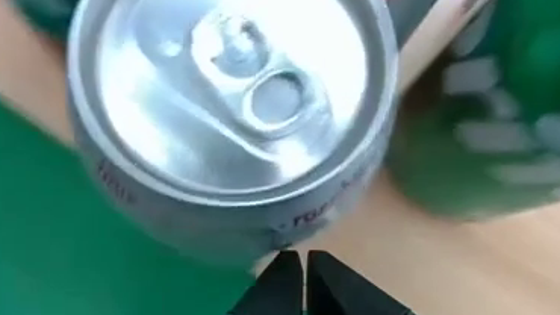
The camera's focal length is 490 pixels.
The image puts the spot at pixel (164,71) at a depth of 0.09 m.
The image puts the spot at pixel (518,268) at a depth of 0.20 m.
The image puts the spot at pixel (383,21) at a depth of 0.09 m.
The image puts the spot at pixel (84,28) at a depth of 0.09 m.
The image puts the spot at pixel (111,112) at a depth of 0.08 m.
